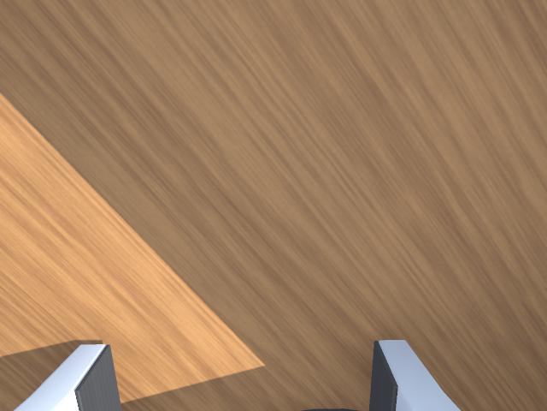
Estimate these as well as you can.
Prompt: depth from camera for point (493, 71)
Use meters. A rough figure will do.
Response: The camera is 0.07 m from point (493, 71).

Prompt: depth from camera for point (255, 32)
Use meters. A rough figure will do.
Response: The camera is 0.07 m from point (255, 32).

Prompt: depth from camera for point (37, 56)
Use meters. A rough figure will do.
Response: The camera is 0.07 m from point (37, 56).

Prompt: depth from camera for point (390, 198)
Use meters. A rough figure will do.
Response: The camera is 0.08 m from point (390, 198).

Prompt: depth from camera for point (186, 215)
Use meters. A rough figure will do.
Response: The camera is 0.08 m from point (186, 215).

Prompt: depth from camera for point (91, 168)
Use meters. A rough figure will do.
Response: The camera is 0.08 m from point (91, 168).

